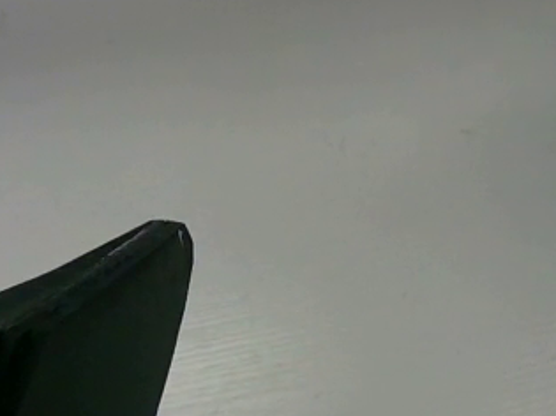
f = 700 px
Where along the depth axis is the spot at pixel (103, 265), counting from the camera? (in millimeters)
119 millimeters

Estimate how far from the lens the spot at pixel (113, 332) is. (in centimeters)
11.9 centimeters

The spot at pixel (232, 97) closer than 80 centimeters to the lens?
yes

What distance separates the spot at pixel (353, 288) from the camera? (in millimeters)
457 millimeters

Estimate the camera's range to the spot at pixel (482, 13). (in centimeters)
51.5 centimeters

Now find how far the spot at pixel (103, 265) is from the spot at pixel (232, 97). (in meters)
0.423 meters

